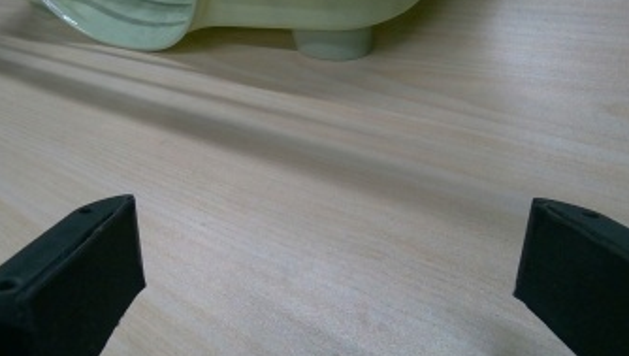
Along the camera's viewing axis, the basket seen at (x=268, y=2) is 20.1 centimetres out.
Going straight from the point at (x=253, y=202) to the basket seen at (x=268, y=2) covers 10.3 centimetres.
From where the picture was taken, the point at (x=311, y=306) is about 12.8 centimetres away.
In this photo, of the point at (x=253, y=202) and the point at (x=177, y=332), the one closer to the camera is the point at (x=177, y=332).
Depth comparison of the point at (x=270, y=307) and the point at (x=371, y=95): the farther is the point at (x=371, y=95).
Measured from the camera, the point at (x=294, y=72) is 22.0 centimetres away.
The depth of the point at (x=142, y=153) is 19.7 centimetres.
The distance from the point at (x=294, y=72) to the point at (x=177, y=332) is 14.4 centimetres.
